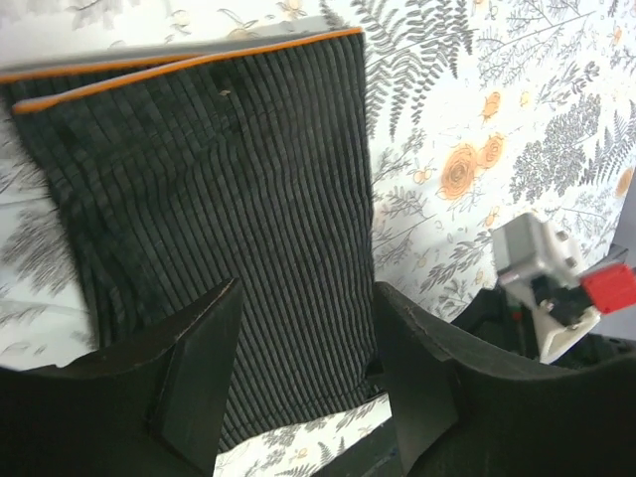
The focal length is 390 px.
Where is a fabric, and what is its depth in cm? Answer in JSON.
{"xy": [197, 176], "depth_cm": 18.2}
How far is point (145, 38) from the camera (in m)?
0.16
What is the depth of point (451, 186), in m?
0.31
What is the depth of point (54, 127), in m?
0.14
